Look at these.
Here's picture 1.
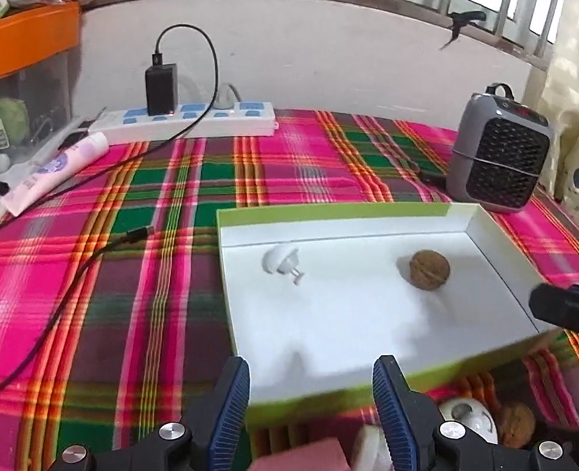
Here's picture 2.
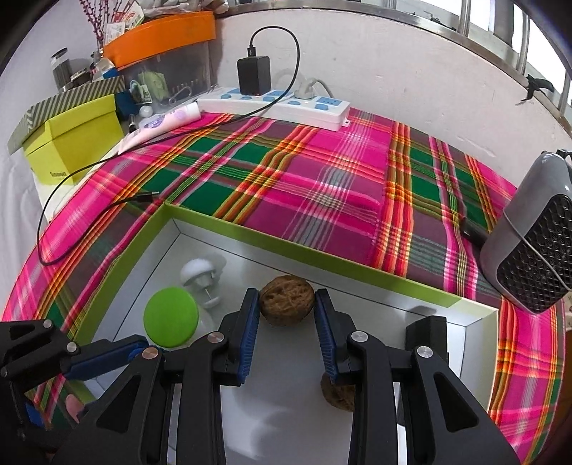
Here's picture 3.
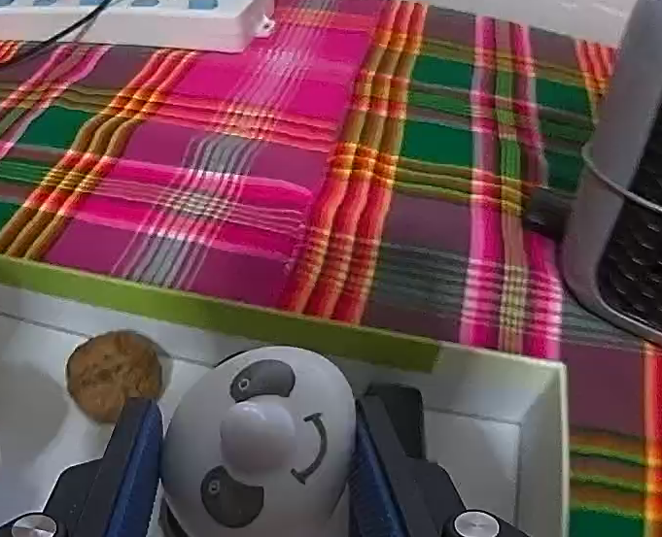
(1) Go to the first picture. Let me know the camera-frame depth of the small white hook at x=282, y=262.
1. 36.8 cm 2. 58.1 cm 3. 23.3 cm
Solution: 3
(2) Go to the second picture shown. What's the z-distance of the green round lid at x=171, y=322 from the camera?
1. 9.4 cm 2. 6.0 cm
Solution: 1
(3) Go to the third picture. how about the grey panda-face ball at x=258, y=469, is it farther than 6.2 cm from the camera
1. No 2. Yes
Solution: 2
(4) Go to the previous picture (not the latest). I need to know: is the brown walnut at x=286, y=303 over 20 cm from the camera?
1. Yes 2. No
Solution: 2
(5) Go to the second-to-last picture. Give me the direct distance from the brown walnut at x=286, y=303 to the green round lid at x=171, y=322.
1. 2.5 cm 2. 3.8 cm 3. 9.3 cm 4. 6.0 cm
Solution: 4
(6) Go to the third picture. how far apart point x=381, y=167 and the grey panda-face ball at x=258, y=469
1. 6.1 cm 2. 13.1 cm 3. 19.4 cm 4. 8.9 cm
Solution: 3
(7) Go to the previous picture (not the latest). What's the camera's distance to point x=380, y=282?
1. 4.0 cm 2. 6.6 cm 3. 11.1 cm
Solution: 3
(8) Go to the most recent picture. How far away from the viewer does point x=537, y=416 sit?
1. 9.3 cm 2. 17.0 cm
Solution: 2
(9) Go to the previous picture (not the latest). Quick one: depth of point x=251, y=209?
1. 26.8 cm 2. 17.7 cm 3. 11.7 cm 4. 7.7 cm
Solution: 2
